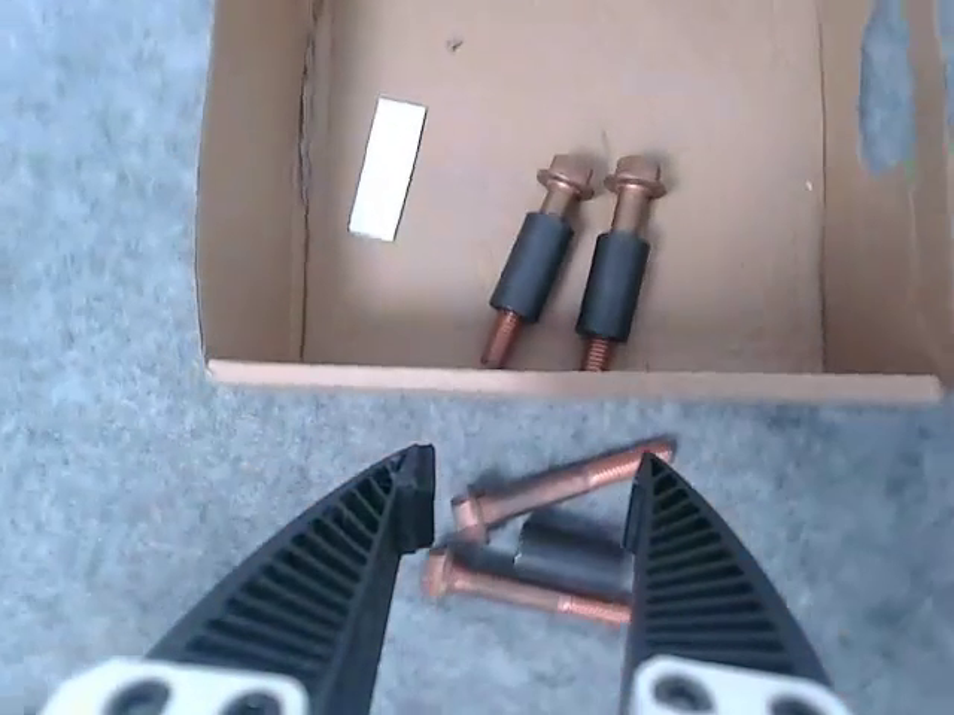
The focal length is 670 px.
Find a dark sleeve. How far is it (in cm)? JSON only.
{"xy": [574, 548], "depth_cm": 21.3}
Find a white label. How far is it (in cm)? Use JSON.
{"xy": [389, 169], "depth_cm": 24.1}
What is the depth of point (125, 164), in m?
0.255
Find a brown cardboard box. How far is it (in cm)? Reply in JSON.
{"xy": [254, 222], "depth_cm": 20.9}
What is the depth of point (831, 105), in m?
0.226
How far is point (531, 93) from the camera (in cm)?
23.9
